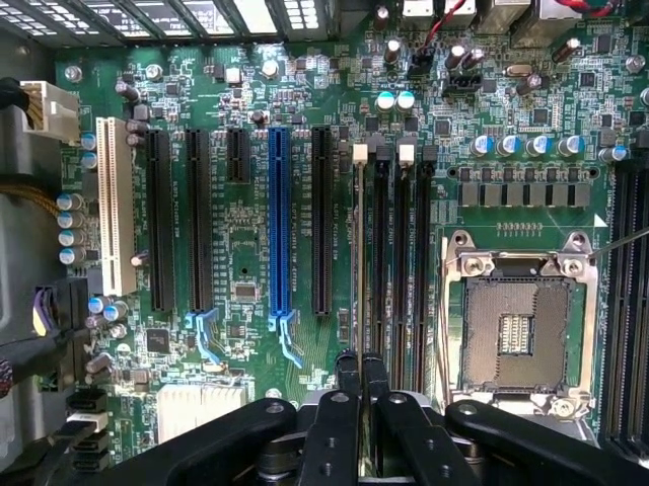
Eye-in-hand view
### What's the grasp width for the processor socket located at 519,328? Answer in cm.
Around 4.8 cm, I'd say.

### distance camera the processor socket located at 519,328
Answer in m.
It's roughly 0.196 m from the lens.

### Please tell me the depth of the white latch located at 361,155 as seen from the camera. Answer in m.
0.178 m, roughly.

